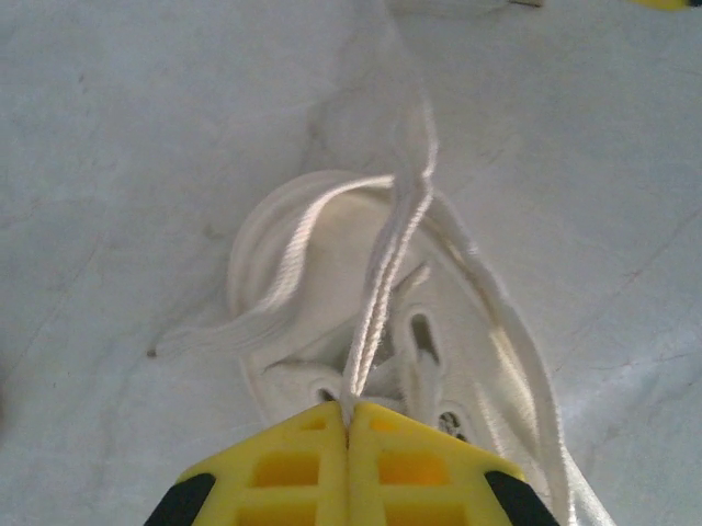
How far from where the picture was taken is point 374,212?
0.445 ft

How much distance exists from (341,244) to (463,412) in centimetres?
6.3

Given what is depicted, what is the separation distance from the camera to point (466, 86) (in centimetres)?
18.5

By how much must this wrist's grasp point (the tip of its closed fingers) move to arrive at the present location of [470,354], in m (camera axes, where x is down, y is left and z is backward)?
(-0.007, -0.038, -0.041)

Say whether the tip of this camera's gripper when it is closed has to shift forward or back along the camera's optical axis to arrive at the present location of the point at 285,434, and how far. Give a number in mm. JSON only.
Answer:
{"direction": "back", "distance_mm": 17}

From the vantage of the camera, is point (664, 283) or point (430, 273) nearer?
point (430, 273)

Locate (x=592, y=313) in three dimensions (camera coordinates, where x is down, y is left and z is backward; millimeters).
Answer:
(22, -109, -188)

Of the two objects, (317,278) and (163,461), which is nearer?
(317,278)

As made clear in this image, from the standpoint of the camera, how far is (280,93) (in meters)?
0.19

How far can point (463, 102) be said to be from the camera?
185 mm

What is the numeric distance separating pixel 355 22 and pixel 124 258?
144 mm

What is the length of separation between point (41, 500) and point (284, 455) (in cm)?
19.3

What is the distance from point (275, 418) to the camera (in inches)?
5.90

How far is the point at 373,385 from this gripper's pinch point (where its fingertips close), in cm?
4.6

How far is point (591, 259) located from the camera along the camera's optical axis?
0.19m

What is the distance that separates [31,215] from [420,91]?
0.590ft

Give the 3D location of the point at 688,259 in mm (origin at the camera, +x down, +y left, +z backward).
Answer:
(-2, -150, -186)

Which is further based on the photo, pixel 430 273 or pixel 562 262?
pixel 562 262

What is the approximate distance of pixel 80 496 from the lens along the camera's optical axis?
0.19 metres

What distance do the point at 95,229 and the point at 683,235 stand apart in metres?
0.26

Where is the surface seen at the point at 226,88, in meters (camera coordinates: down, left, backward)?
(-0.077, 0.051, -0.186)

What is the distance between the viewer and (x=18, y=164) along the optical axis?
0.618 feet

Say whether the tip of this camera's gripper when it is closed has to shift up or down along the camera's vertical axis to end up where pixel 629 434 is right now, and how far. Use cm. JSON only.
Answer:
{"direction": "down", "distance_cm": 4.0}

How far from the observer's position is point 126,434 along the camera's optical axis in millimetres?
192

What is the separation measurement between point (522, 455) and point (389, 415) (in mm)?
69
